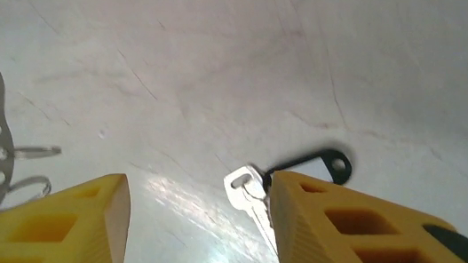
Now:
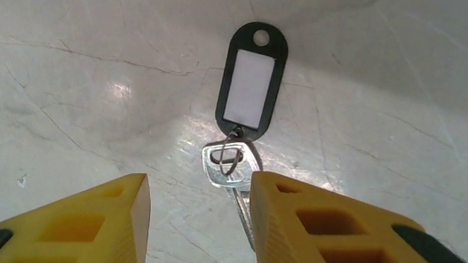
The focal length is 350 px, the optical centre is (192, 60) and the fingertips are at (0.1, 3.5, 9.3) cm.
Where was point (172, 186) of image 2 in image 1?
[221, 121]
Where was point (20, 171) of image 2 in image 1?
[104, 125]
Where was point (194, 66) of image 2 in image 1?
[246, 29]
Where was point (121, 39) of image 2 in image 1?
[200, 17]
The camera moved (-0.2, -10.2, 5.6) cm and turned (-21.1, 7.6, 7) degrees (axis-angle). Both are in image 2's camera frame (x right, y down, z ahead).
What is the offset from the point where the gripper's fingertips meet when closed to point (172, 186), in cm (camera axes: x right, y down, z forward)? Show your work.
In image 1: (221, 121)
Lens distortion: small
Without the rotation = (221, 121) rotated by (21.1, -7.6, -7) degrees = (173, -10)
Disparity in y = -10 - 186 = -196 px
Pixels from centre = -10 - 60 = -70 px
Depth = (focal length · move down - pixels from centre · move ahead) / disparity = (350 · (-10.2) - (-70) · 5.6) / (-196) = (-3570 - (-392)) / (-196) = -3178 / (-196) = 16.2 cm
Right of the camera = (x - centre x) · depth / focal length = (172 - 192) · 16.2 / 350 = -0.9 cm
Down from the camera = (y - centre y) · depth / focal length = (186 - 60) · 16.2 / 350 = 5.8 cm
From the fingertips = (right, down, depth) - fingertips = (-0.9, 5.8, 16.2) - (0.1, 3.5, 9.3) = (-1.0, 2.3, 6.9) cm
If I closed now, would that point be between the fingertips? no
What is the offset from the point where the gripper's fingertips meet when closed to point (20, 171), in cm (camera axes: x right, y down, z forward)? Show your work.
In image 1: (104, 125)
Lens distortion: small
Without the rotation = (104, 125) rotated by (21.1, -7.6, -7) degrees = (54, 8)
Disparity in y = 8 - 171 = -163 px
Pixels from centre = 8 - 60 = -52 px
Depth = (focal length · move down - pixels from centre · move ahead) / disparity = (350 · (-10.2) - (-52) · 5.6) / (-163) = (-3570 - (-291.2)) / (-163) = -3278.8 / (-163) = 20.1 cm
Right of the camera = (x - centre x) · depth / focal length = (20 - 192) · 20.1 / 350 = -9.9 cm
Down from the camera = (y - centre y) · depth / focal length = (171 - 60) · 20.1 / 350 = 6.4 cm
From the fingertips = (right, down, depth) - fingertips = (-9.9, 6.4, 20.1) - (0.1, 3.5, 9.3) = (-10.0, 2.9, 10.8) cm
If I closed now, would that point be between the fingertips? no
